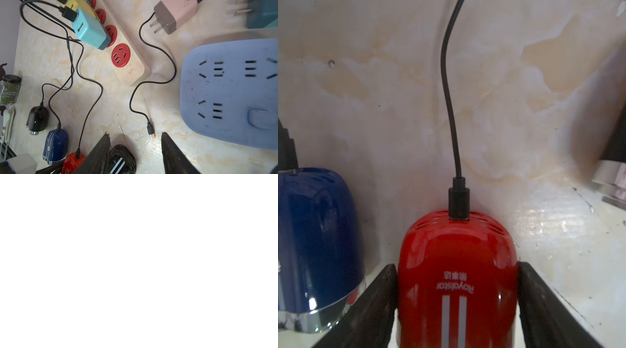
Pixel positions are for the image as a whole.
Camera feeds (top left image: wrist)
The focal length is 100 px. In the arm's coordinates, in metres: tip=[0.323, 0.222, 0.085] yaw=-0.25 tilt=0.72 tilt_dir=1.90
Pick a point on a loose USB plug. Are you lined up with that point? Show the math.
Loose USB plug: pixel (150, 129)
Spot straight below the gripper: (155, 122)
Offset right in the image ≈ -0.007 m
Offset up in the image ≈ -0.010 m
Image right, in the arm's axes = (cos(yaw), sin(yaw)) = (cos(-0.25), sin(-0.25)) = (0.969, -0.247)
Image up, in the arm's axes = (-sin(yaw), cos(yaw)) = (0.247, 0.969)
Move = offset right * image right + offset up * image up = -0.007 * (0.969, -0.247) + (-0.010) * (0.247, 0.969) = (-0.009, -0.008) m
Target = tip + move = (0.323, 0.222) + (-0.009, -0.008) = (0.314, 0.214) m
Length of the move = sqrt((-0.009)^2 + (-0.008)^2) = 0.012 m
Lined up (within 0.02 m)? 0.012 < 0.02, so yes
